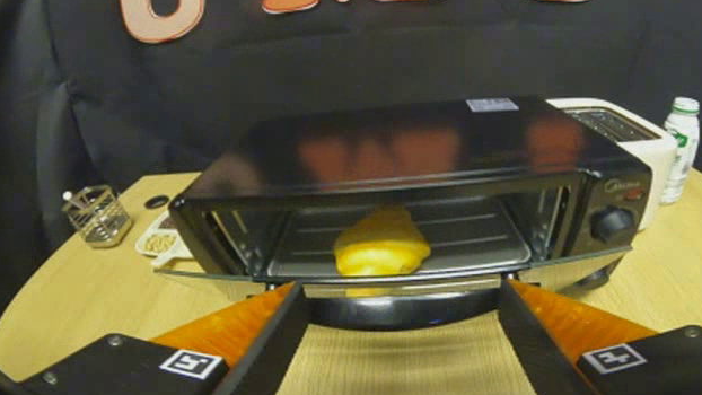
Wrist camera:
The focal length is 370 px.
> Is the spot at x=549, y=132 in front of the spot at x=275, y=343, as seen from the camera? Reply YES or NO.
NO.
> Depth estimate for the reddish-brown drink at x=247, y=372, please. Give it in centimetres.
I don't see the reddish-brown drink anywhere in the frame.
> Is the camera more than 40 centimeters away from the black toaster oven at x=410, y=192? Reply YES or NO.
NO.
> How far would I have to move to get from the spot at x=205, y=230 to the spot at x=474, y=143 in a straight line in centimetres?
Roughly 22.7 centimeters in a straight line.
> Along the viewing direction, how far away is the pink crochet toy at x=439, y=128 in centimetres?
I'd need a view that shows the pink crochet toy, and this one doesn't.
